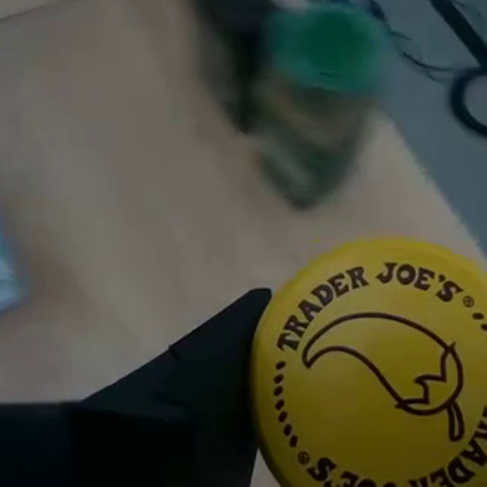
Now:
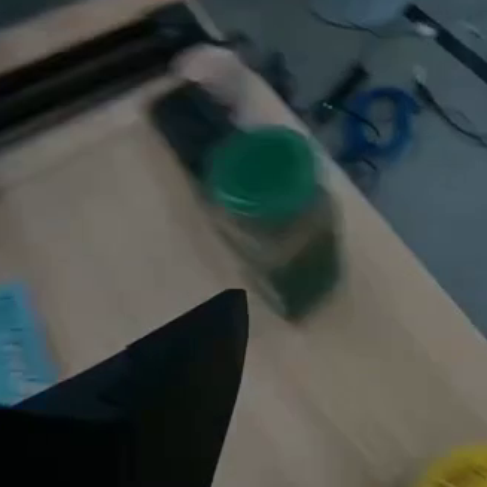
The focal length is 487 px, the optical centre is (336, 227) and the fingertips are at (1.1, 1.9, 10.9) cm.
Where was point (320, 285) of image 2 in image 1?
[339, 174]
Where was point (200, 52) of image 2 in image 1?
out of view
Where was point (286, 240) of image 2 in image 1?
[338, 121]
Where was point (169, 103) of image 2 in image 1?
out of view
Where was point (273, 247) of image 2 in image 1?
[323, 126]
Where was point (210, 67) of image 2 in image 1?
out of view
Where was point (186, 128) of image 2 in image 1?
out of view
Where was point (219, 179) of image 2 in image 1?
[292, 45]
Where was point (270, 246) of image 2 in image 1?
[321, 125]
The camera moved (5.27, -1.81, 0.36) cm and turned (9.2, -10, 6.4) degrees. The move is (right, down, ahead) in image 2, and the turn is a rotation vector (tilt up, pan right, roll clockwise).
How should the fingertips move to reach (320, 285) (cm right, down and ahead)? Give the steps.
In image 1: (339, 174)
Lens distortion: small
With the camera's turn undone = (339, 174) rotated by (-9.2, 10, -6.4) degrees = (423, 247)
Disparity in x = 423 − 320 = 103 px
Pixels from centre = 423 − 336 = 87 px
Depth = (focal length × move right − pixels from centre × move ahead) ÷ disparity = (487 × 5.27 − 87 × 0.36) ÷ 103 = (2566.49 − 31.32) ÷ 103 = 2535.17 ÷ 103 = 24.6 cm
Right of the camera = (x − centre x) × depth ÷ focal length = (320 − 336) × 24.6 ÷ 487 = -0.8 cm
Down from the camera = (y − centre y) × depth ÷ focal length = (285 − 227) × 24.6 ÷ 487 = 2.9 cm
Offset = (right, down, depth) − fingertips = (-0.8, 2.9, 24.6) − (1.1, 1.9, 10.9) = (-1.9, 1.0, 13.7) cm
If I closed now, would that point be between the fingertips? no
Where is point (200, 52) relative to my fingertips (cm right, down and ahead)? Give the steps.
In image 1: out of view, so can't triangulate
Estimated depth ≈ 29.4 cm
Right of the camera = (x − centre x) × depth ÷ focal length = (200 − 336) × 29.4 ÷ 487 = -8.2 cm
Down from the camera = (y − centre y) × depth ÷ focal length = (52 − 227) × 29.4 ÷ 487 = -10.6 cm
Offset = (right, down, depth) − fingertips = (-8.2, -10.6, 29.4) − (1.1, 1.9, 10.9) = (-9.3, -12.5, 18.5) cm
If I closed now, would that point be between the fingertips? no
